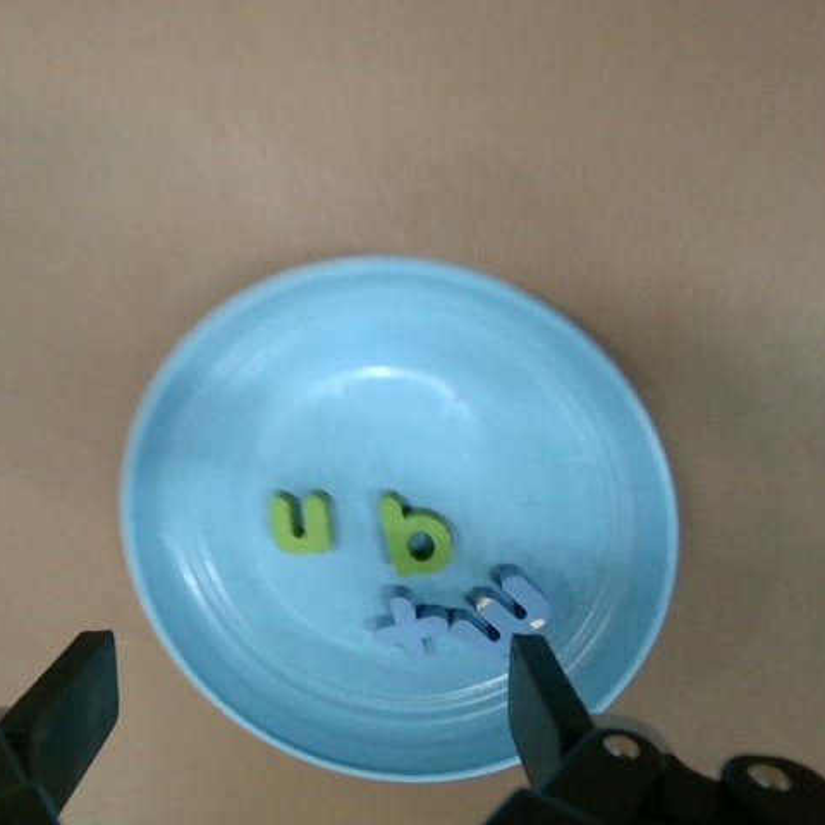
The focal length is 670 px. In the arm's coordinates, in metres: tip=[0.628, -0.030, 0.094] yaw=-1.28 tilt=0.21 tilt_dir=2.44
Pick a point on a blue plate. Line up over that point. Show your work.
Blue plate: at (354, 378)
Where the gripper would land: (370, 532)
Gap right in the picture ≈ -0.005 m
Gap up in the picture ≈ 0.060 m
Picture right, in the arm's axes = (cos(yaw), sin(yaw)) = (cos(-1.28), sin(-1.28)) = (0.287, -0.958)
Picture up, in the arm's axes = (-sin(yaw), cos(yaw)) = (0.958, 0.287)
Move = gap right × picture right + gap up × picture up = -0.005 × (0.287, -0.958) + 0.060 × (0.958, 0.287) = (0.056, 0.022) m
New position = tip + move = (0.628, -0.030) + (0.056, 0.022) = (0.684, -0.008) m
Distance to move = √(0.056² + 0.022²) = 0.060 m
Already lined up (within 0.02 m)? 0.060 ≥ 0.02, so no
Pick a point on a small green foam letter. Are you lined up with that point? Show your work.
Small green foam letter: at (301, 525)
Where the gripper would land: (370, 532)
Gap right in the picture ≈ -0.028 m
Gap up in the picture ≈ 0.002 m
Picture right, in the arm's axes = (cos(yaw), sin(yaw)) = (cos(-1.28), sin(-1.28)) = (0.287, -0.958)
Picture up, in the arm's axes = (-sin(yaw), cos(yaw)) = (0.958, 0.287)
Move = gap right × picture right + gap up × picture up = -0.028 × (0.287, -0.958) + 0.002 × (0.958, 0.287) = (-0.006, 0.027) m
New position = tip + move = (0.628, -0.030) + (-0.006, 0.027) = (0.622, -0.003) m
Distance to move = √((-0.006)² + 0.027²) = 0.028 m
Lined up (within 0.02 m)? 0.028 ≥ 0.02, so no
